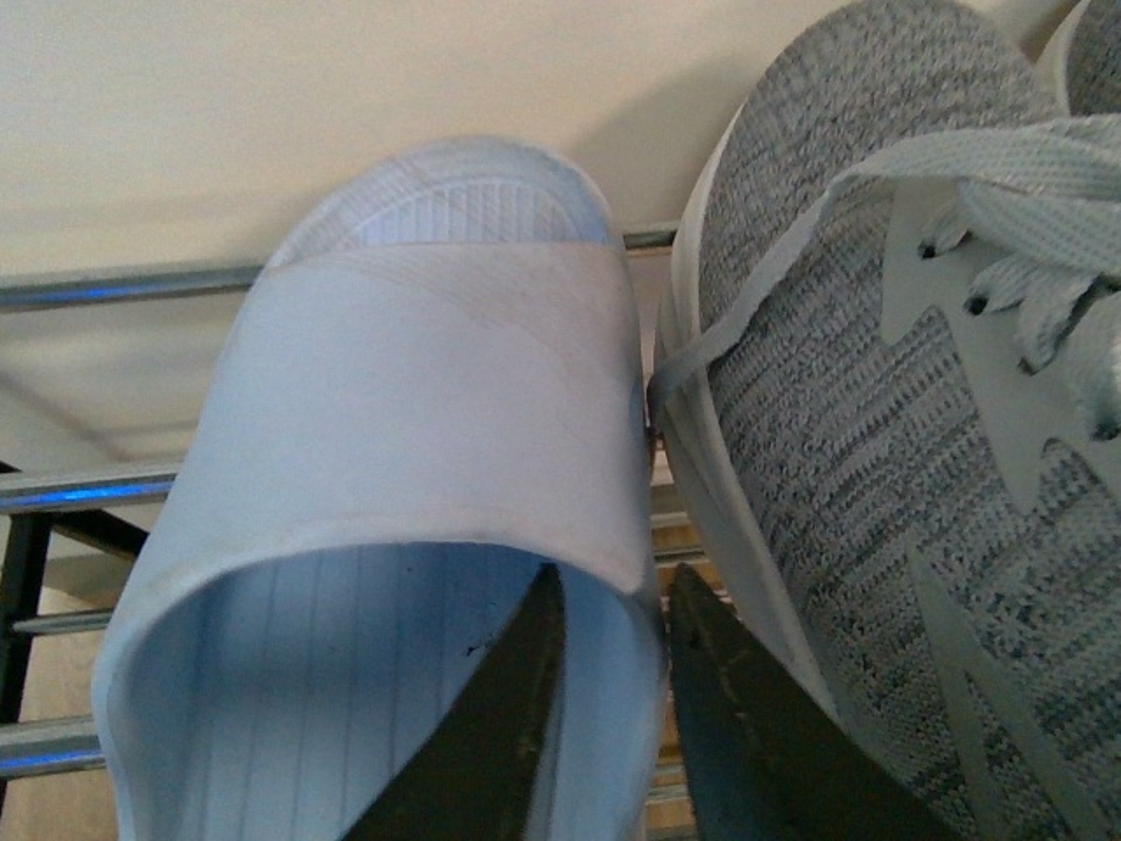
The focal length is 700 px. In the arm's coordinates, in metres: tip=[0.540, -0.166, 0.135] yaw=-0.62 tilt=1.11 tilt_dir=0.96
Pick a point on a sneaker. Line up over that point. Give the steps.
Sneaker: at (885, 403)
Going straight down, the gripper lands at: (615, 585)
Offset right in the image ≈ 0.042 m
Offset up in the image ≈ 0.026 m
Image right, in the arm's axes = (cos(yaw), sin(yaw)) = (cos(-0.62), sin(-0.62)) = (0.814, -0.581)
Image up, in the arm's axes = (-sin(yaw), cos(yaw)) = (0.581, 0.814)
Move = offset right × image right + offset up × image up = 0.042 × (0.814, -0.581) + 0.026 × (0.581, 0.814) = (0.049, -0.003) m
Target = tip + move = (0.540, -0.166) + (0.049, -0.003) = (0.589, -0.169) m
Distance to move = √(0.049² + (-0.003)²) = 0.049 m
Lined up already (within 0.02 m)? 0.049 ≥ 0.02, so no
